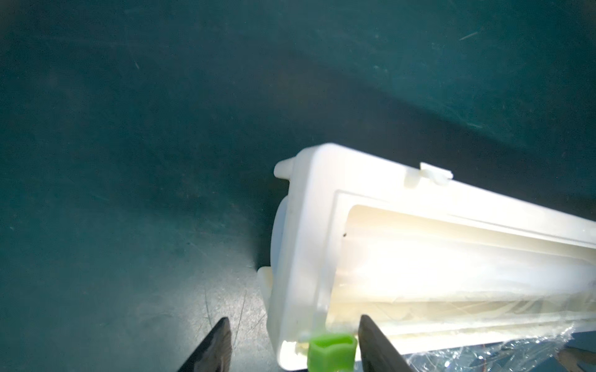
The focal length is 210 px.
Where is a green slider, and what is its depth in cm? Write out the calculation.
Location: (332, 349)
Endpoints: (307, 352), (355, 352)
Span in the image = 355 - 307 = 48 px
Actual span ≈ 2.1 cm
Depth = focal length × actual span / span in the image = 210 × 2.1 / 48 = 9.2 cm
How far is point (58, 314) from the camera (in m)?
0.126
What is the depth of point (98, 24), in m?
0.112
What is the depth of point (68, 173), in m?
0.117
